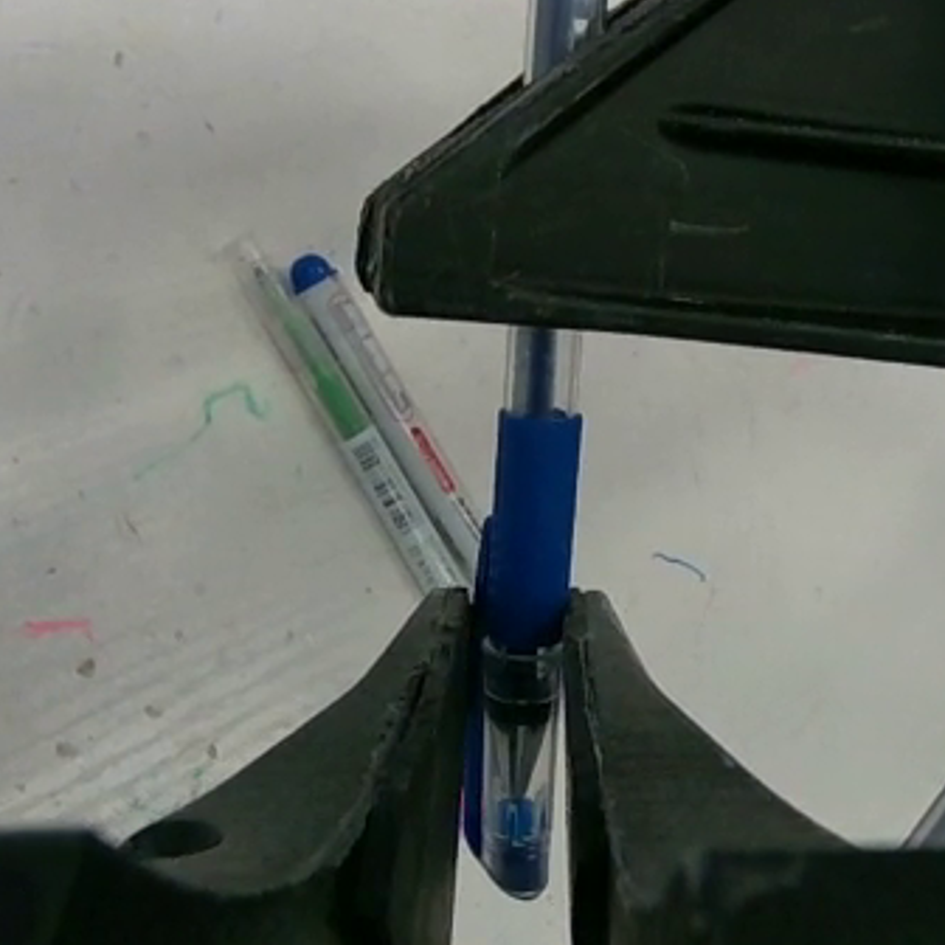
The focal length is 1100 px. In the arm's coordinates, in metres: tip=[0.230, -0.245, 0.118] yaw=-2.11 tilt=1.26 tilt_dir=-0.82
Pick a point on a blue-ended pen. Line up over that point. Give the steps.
Blue-ended pen: at (524, 580)
Spot straight below the gripper: (191, 667)
Error right in the image ≈ -0.012 m (measured parallel to the ground, though from here the point appears right of the landing spot)
Error up in the image ≈ 0.001 m
Image right, in the arm's axes = (cos(yaw), sin(yaw)) = (cos(-2.11), sin(-2.11)) = (-0.513, -0.858)
Image up, in the arm's axes = (-sin(yaw), cos(yaw)) = (0.858, -0.513)
Move = error right × image right + error up × image up = -0.012 × (-0.513, -0.858) + 0.001 × (0.858, -0.513) = (0.007, 0.010) m
New position = tip + move = (0.230, -0.245) + (0.007, 0.010) = (0.237, -0.235) m
Distance to move = √(0.007² + 0.010²) = 0.012 m
Already lined up (within 0.02 m)? 0.012 < 0.02, so yes
